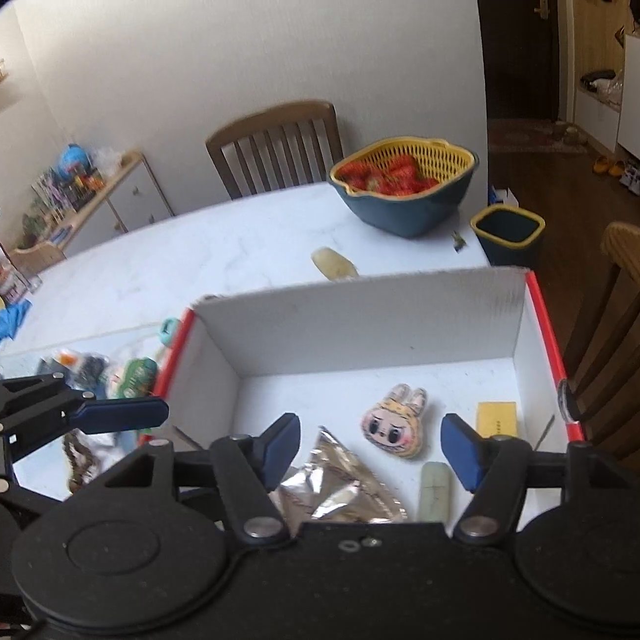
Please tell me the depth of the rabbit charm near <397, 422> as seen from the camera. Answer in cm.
~27.8 centimetres
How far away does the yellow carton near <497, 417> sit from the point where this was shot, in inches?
~10.3 inches
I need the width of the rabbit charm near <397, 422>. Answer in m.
~0.046 metres
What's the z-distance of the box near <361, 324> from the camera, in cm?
~30.4 centimetres
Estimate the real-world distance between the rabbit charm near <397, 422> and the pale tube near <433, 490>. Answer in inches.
~2.4 inches
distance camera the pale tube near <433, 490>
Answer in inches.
~9.9 inches
